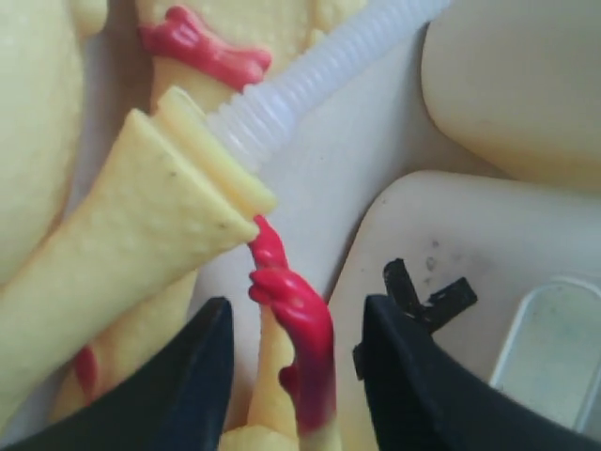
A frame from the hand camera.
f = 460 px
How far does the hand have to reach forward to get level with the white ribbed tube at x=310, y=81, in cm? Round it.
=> That'd be 1 cm.
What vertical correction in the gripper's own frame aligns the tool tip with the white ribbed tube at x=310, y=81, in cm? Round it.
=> It's 6 cm up.
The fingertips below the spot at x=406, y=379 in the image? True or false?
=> False.
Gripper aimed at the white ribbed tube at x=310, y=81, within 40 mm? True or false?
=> false
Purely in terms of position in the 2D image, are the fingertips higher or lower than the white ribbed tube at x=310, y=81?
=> In the 2D image, the fingertips appear lower than the white ribbed tube at x=310, y=81.
